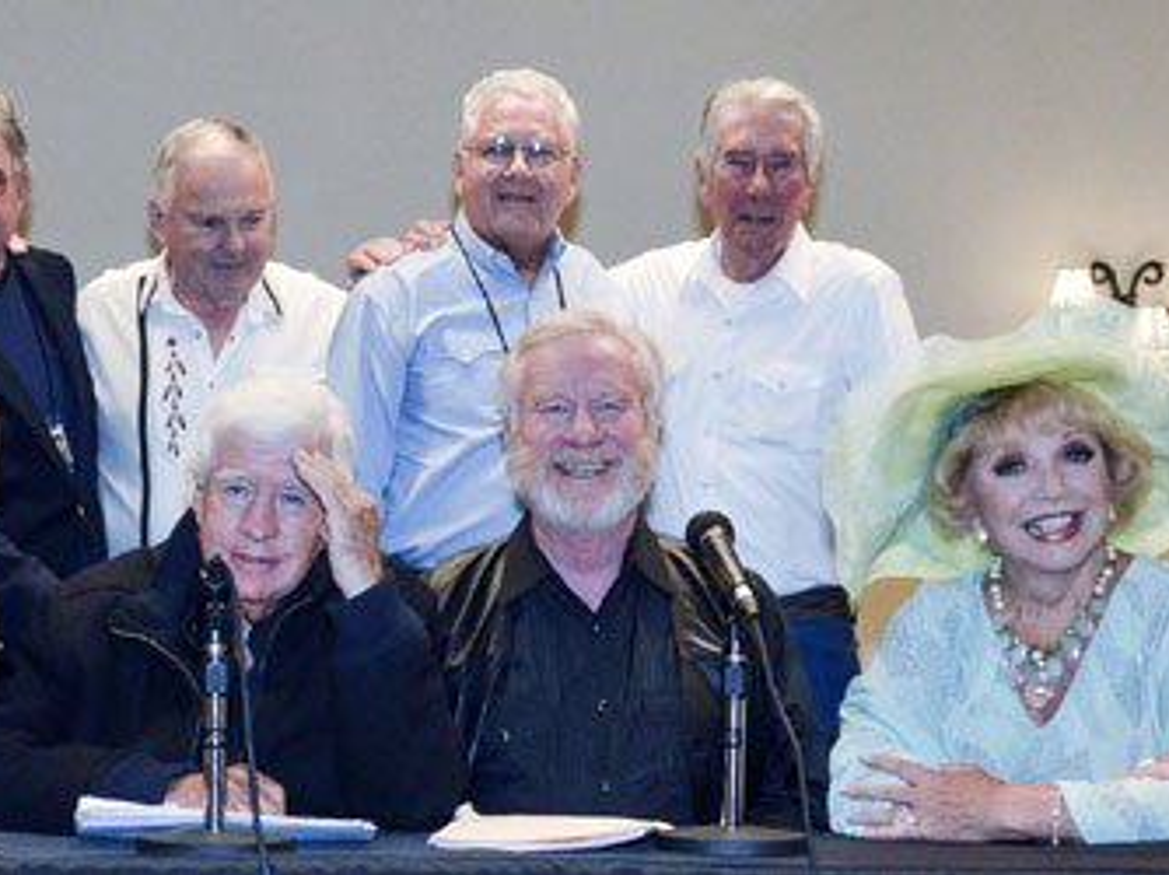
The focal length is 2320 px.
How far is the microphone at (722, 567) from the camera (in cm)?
282.2
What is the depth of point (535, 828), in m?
2.600
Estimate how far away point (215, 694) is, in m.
2.646
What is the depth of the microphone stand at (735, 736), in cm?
264.2
